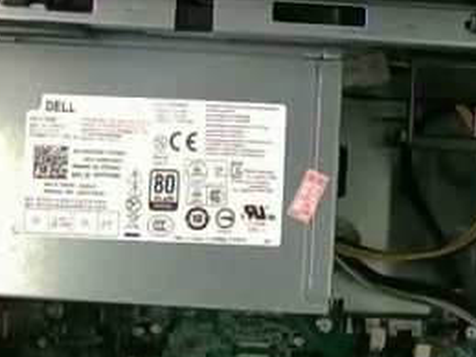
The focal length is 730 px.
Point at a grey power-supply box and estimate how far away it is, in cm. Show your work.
Position in the image: (124, 170)
Edges: (107, 301), (120, 40)
Apparent size = sqrt((120 - 107)**2 + (301 - 40)**2) = 261 px
Actual size ~ 7.8 cm
Depth = focal length * actual size / apparent size = 730 * 7.8 / 261 = 21.8 cm
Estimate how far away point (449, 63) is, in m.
0.217
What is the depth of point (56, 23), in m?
0.208
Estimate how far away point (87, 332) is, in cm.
35.5
